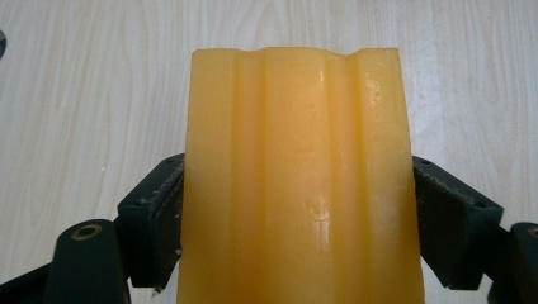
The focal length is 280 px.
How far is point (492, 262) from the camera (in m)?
0.07
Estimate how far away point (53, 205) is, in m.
0.22
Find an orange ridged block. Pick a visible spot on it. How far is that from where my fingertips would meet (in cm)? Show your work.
Where the fingertips would meet: at (292, 170), depth: about 11.4 cm
Orange ridged block: at (300, 231), depth: about 7.5 cm
Ahead = object depth - fingertip depth = 7.5 - 11.4 = -3.9 cm
Right of the fingertips: about -0.1 cm
Down from the fingertips: about 1.4 cm
Straight-line distance = sqrt(ahead^2 + right^2 + down^2) = sqrt((-3.9)^2 + (-0.1)^2 + 1.4^2) = 4.1 cm
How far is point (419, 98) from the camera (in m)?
0.21
